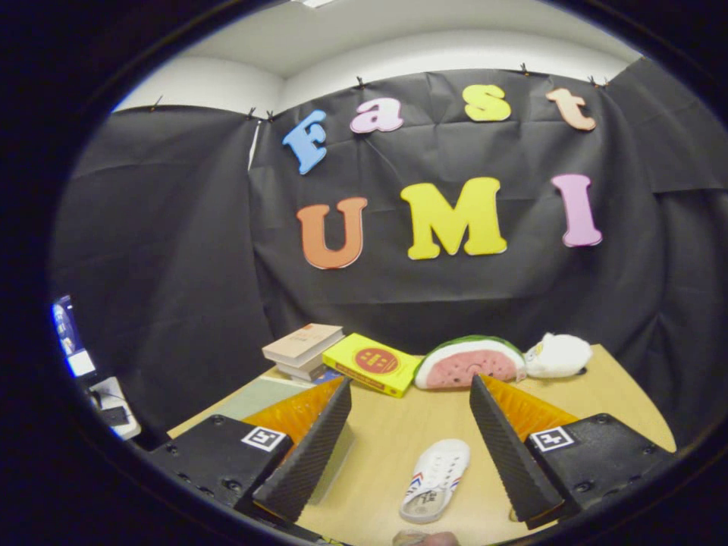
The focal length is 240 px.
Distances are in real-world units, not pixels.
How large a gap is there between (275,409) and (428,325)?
808mm

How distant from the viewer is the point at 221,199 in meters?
1.008

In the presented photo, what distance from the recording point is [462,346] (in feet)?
1.777

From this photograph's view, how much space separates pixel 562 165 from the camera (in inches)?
22.53

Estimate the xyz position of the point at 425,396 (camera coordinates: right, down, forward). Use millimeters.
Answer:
(139, 359, 531)

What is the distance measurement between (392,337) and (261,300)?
0.685m

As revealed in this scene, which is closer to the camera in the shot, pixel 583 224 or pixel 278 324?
pixel 583 224

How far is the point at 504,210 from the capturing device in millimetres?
701

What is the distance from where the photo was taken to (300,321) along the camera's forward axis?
1130 millimetres

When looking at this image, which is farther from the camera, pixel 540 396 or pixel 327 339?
pixel 327 339

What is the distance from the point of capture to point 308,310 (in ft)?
3.568

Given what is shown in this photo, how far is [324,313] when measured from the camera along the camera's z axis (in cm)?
104.7

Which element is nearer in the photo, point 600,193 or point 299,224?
point 600,193

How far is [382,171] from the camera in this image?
88.8 cm

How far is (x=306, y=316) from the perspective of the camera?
3.600 ft

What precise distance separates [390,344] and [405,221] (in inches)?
21.32

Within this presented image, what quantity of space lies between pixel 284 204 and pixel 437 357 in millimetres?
1039

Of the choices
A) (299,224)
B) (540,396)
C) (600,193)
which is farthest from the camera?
(299,224)

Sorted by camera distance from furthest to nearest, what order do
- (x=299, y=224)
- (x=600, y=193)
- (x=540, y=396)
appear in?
(x=299, y=224)
(x=600, y=193)
(x=540, y=396)

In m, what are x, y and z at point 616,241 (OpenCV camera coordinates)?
(0.882, -0.144, 0.504)

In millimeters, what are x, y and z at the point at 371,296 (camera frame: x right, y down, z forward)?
(29, 102, 939)

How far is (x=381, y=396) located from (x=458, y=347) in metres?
0.254

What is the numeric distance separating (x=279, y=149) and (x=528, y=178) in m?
1.242
